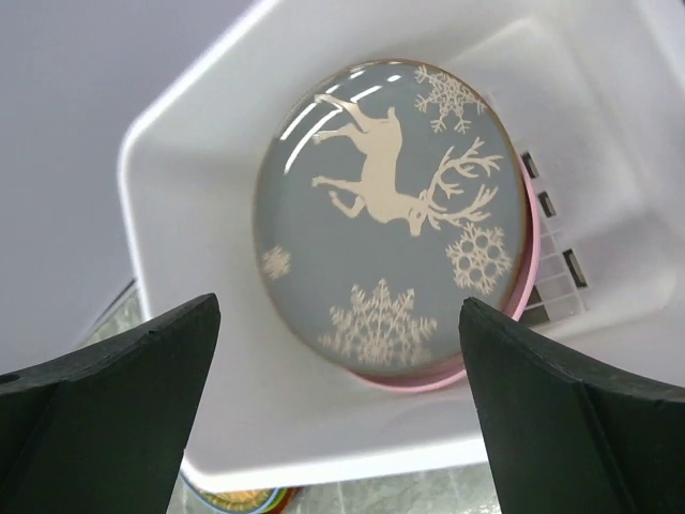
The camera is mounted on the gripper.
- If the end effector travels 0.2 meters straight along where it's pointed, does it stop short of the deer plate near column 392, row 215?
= No.
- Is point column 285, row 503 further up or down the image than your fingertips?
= Down.
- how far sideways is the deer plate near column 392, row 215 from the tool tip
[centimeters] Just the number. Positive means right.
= +3.2
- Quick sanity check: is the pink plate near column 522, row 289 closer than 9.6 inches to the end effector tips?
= Yes.
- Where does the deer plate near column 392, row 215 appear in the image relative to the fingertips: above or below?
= Above.
